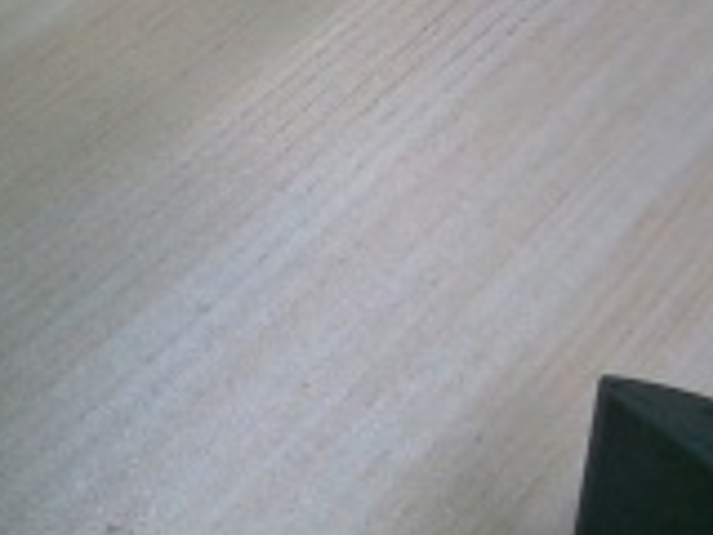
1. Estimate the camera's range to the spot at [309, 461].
11.2 centimeters
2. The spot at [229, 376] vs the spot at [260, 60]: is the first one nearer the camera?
Yes
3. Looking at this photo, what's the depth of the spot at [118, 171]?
13.0 centimeters
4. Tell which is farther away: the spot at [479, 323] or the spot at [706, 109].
The spot at [706, 109]
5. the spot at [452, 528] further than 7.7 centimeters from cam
Yes
